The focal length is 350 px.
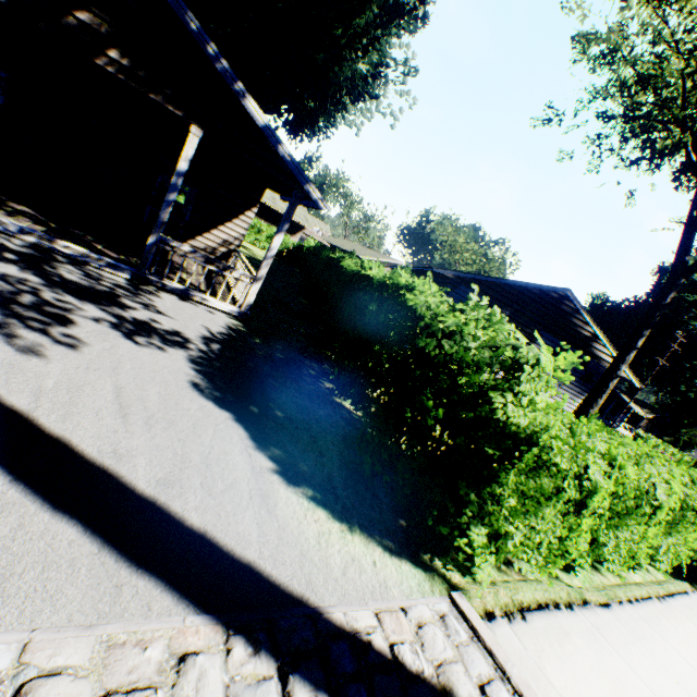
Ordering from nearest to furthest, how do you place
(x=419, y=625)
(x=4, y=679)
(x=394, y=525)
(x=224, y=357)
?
(x=4, y=679), (x=419, y=625), (x=394, y=525), (x=224, y=357)

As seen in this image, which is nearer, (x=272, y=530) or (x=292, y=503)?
(x=272, y=530)

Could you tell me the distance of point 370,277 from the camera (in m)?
9.02

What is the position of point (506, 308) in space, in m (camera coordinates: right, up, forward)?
(8.05, 2.02, 17.70)

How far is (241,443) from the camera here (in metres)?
4.46

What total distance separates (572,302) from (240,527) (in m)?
18.9

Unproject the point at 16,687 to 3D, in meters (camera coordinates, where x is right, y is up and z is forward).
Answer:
(-1.65, -1.69, 1.73)

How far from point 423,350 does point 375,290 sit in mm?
2799

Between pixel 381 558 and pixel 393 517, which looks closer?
pixel 381 558

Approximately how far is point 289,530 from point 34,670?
2022mm

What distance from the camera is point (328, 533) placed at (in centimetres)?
379

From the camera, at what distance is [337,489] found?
4.59 metres

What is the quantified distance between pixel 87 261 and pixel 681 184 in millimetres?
23393

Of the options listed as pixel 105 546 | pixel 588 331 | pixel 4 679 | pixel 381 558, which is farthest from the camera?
pixel 588 331

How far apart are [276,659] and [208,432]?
2.53 m

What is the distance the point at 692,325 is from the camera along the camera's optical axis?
50562 mm

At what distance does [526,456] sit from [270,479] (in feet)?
9.25

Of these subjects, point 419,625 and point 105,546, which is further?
point 419,625

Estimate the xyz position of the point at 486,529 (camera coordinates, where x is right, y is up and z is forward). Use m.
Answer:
(1.52, -2.00, 3.85)

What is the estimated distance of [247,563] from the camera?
2986mm

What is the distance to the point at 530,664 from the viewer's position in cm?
341

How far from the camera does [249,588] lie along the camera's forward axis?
9.18 feet

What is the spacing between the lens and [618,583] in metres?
6.26
